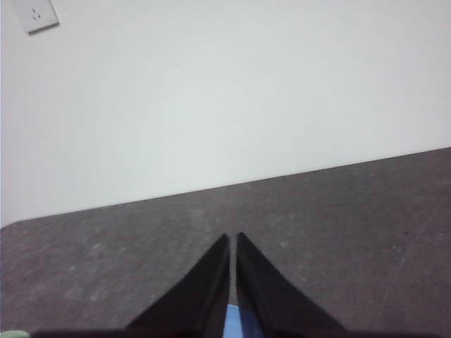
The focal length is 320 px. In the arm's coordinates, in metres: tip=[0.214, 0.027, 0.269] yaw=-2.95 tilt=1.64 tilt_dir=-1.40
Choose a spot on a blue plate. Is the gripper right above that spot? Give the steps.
Blue plate: at (232, 323)
Spot straight below the gripper: below the picture
Gap right in the picture: about -0.063 m
Gap up in the picture: about 0.211 m
Picture right, in the arm's axes = (cos(yaw), sin(yaw)) = (cos(-2.95), sin(-2.95)) = (-0.982, -0.190)
Picture up, in the arm's axes = (-sin(yaw), cos(yaw)) = (0.190, -0.982)
Move = gap right * picture right + gap up * picture up = -0.063 * (-0.982, -0.190) + 0.211 * (0.190, -0.982) = (0.102, -0.195) m
Goal = tip + move = (0.214, 0.027) + (0.102, -0.195) = (0.316, -0.168) m
Length of the move = sqrt(0.102^2 + (-0.195)^2) = 0.220 m
Lined up (within 0.02 m)? 0.220 >= 0.02, so no
